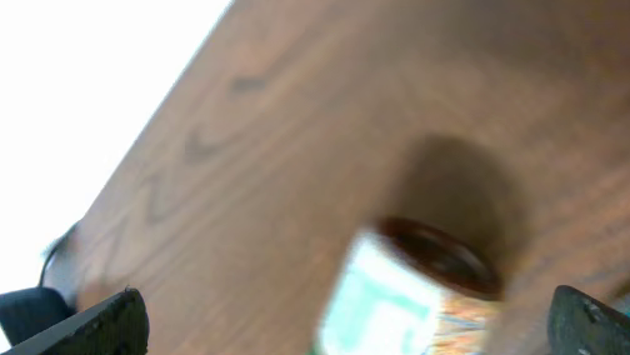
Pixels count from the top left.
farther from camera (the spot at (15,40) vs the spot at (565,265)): The spot at (15,40)
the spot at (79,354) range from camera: 7.5 cm
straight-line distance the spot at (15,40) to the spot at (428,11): 30.5 cm
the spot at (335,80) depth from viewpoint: 25.6 cm
